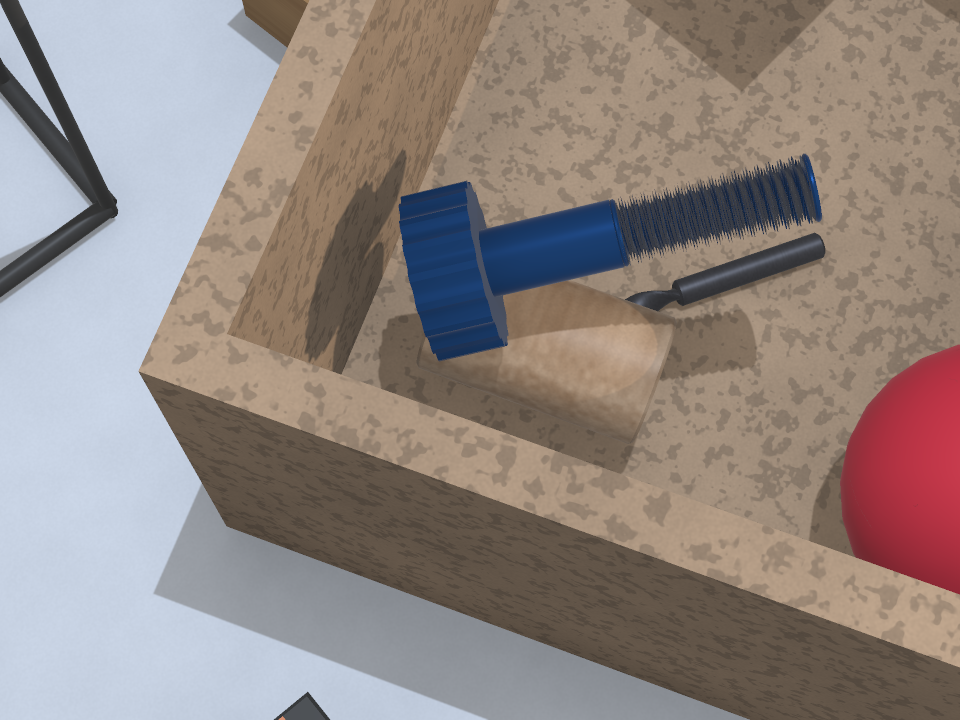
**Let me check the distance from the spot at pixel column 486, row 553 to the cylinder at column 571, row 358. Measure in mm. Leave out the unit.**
68

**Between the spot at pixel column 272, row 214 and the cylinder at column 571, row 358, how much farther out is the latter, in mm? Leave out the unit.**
76

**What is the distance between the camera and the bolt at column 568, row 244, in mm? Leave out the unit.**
388

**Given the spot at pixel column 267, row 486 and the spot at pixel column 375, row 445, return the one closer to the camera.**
spot at pixel column 375, row 445

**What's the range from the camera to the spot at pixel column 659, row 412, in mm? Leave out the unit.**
450

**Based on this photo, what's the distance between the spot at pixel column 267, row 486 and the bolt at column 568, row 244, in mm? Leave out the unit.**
84

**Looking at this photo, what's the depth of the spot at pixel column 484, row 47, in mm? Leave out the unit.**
485

